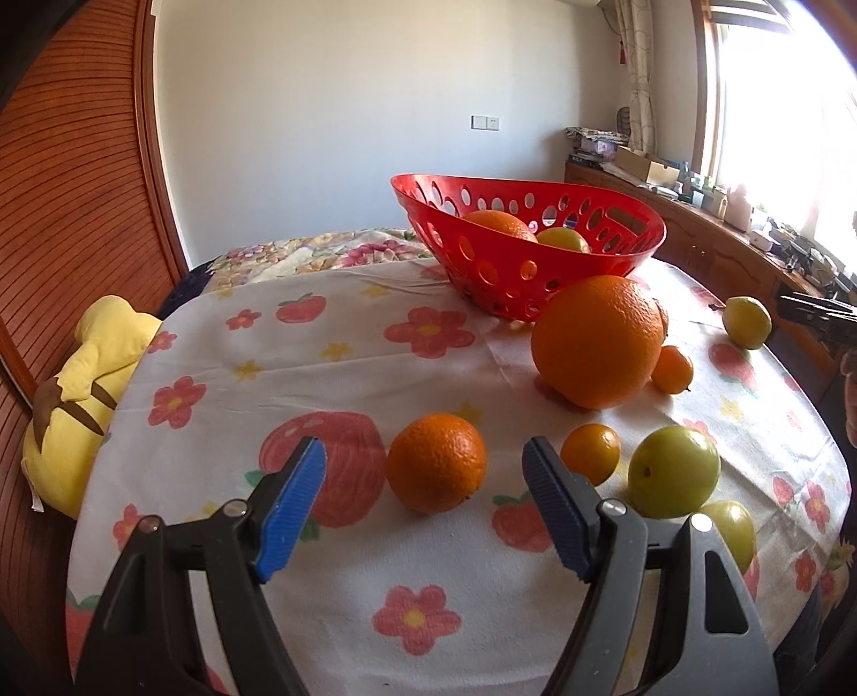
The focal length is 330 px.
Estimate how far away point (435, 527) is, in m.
0.14
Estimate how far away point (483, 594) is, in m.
0.12
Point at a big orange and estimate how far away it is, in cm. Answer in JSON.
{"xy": [597, 340], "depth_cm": 15.3}
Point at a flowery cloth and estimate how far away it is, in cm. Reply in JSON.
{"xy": [343, 364], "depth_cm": 23.0}
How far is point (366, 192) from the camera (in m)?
1.75
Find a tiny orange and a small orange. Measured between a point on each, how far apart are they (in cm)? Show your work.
Tiny orange: pixel (672, 369), depth ≈ 18.7 cm
Small orange: pixel (436, 463), depth ≈ 12.5 cm
Difference across the image ≈ 17.6 cm
Depth difference = 18.7 - 12.5 = 6.2 cm
Total distance = √(difference across the image² + depth difference²) = √(17.6² + 6.2²) = 18.7 cm
